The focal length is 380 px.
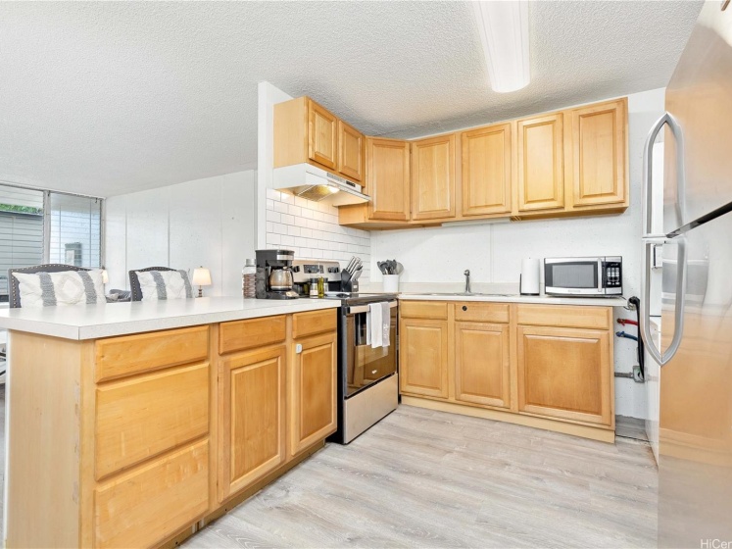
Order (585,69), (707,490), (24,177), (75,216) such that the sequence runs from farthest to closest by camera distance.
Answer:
(75,216) → (24,177) → (585,69) → (707,490)

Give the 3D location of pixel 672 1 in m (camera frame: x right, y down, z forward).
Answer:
(1.57, -1.40, 1.94)

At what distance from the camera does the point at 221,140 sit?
4.25 meters

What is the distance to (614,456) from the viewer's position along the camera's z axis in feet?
7.46

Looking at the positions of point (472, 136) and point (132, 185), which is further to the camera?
point (132, 185)

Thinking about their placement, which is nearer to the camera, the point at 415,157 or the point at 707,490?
the point at 707,490

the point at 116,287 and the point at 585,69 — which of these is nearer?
the point at 585,69

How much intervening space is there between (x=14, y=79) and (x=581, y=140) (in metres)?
4.20

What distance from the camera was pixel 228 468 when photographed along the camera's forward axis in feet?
5.37

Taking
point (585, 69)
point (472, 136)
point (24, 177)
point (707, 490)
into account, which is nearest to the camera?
point (707, 490)

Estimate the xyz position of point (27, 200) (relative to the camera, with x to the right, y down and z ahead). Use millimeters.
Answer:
(-5468, -1197, 6240)

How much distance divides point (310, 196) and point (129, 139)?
8.45 feet

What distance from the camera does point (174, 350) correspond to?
1.42 metres

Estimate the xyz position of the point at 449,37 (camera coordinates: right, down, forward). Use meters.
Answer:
(0.49, -1.39, 2.24)

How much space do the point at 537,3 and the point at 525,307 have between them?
1.82m

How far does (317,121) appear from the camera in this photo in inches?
109

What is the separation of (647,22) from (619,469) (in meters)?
2.50

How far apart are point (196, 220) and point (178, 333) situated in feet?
17.0

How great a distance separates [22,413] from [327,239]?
234 cm

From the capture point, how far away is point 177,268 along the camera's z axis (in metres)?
6.24

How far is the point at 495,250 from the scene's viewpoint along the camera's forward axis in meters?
3.43

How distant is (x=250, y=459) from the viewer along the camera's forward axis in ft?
5.75

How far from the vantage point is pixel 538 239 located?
3256 mm
